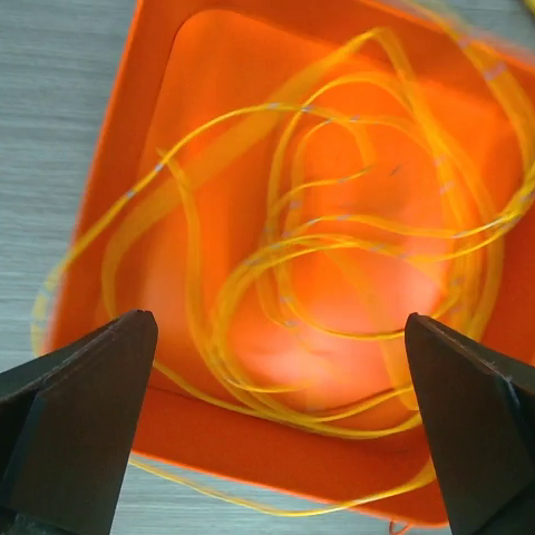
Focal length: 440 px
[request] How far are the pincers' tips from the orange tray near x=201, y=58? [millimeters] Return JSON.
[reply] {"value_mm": 128}
